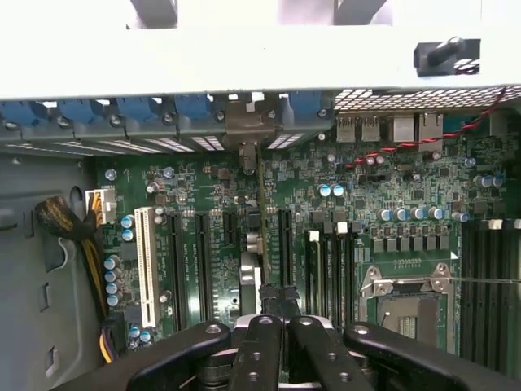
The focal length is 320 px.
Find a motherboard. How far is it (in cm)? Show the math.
Pixel: (362, 235)
Edge pixels: (103, 234), (478, 238)
Apparent span = √((478 - 103)² + (238 - 234)²) = 375 px
Actual span ≈ 28.6 cm
Depth = focal length · actual span / apparent span = 320 · 28.6 / 375 = 24.4 cm
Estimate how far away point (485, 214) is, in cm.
24.9
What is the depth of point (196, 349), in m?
0.09
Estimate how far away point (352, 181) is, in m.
0.24
